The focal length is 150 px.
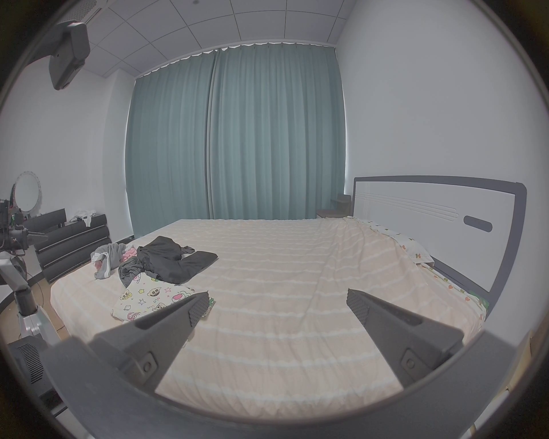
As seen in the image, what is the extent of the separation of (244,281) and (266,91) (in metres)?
2.098

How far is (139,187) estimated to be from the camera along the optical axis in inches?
71.34

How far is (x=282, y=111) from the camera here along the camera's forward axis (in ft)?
5.156

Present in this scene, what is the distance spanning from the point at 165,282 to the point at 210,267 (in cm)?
21.3

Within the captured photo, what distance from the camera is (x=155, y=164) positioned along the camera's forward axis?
174.1 cm

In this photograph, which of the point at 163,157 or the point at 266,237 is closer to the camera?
the point at 266,237

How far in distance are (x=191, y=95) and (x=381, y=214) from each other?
8.689ft

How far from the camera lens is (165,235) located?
1.036 m

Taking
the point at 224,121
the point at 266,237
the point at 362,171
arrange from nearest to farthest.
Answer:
the point at 266,237 → the point at 362,171 → the point at 224,121

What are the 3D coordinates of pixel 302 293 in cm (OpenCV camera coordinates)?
(9.9, 25.4, 47.9)

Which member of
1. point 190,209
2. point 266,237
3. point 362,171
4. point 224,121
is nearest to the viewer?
point 266,237

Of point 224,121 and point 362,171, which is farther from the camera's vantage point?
point 224,121

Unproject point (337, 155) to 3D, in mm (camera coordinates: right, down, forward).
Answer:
(806, -810, 1694)

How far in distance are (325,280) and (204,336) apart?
0.446m

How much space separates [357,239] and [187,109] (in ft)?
7.981

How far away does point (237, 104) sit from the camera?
5.097 feet

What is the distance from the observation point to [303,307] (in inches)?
16.13

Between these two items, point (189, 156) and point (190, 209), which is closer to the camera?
point (189, 156)

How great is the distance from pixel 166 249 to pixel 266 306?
1.816 ft

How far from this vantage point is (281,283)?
1.737 feet

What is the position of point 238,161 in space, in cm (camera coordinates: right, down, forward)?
(-44.4, -71.7, 172.9)

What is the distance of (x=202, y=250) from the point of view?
2.665 ft

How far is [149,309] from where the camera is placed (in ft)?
1.011
